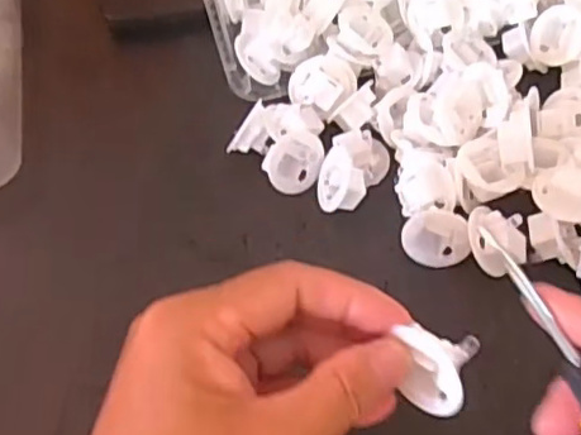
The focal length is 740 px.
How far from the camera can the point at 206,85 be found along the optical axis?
0.436 meters

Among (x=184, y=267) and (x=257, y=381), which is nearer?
(x=257, y=381)

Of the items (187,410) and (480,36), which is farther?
(480,36)

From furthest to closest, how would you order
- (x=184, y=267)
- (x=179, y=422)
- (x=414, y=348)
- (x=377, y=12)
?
(x=377, y=12), (x=184, y=267), (x=414, y=348), (x=179, y=422)

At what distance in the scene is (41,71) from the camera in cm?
48.8

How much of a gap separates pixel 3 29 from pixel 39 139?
8.1cm

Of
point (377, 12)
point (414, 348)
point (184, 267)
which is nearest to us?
point (414, 348)

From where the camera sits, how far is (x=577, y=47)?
0.382m

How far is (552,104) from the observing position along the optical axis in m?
0.377

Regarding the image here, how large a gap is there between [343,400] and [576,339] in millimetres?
74

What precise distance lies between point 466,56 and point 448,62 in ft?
0.057

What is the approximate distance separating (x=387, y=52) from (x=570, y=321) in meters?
0.219

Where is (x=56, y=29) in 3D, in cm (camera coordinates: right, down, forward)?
(-15.8, -12.8, 50.6)

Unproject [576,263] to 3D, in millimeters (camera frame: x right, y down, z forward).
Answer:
(132, 22, 333)

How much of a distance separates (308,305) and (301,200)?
147 mm

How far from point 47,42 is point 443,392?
376mm

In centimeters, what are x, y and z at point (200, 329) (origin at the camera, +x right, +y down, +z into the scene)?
(-2.6, 3.3, 22.5)

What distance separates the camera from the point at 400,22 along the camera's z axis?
0.421 metres

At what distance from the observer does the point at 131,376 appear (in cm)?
22.9

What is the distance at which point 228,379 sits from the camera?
225mm

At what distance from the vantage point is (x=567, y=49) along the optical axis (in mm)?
385

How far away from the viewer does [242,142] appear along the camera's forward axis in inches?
15.35

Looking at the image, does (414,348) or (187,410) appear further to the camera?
(414,348)
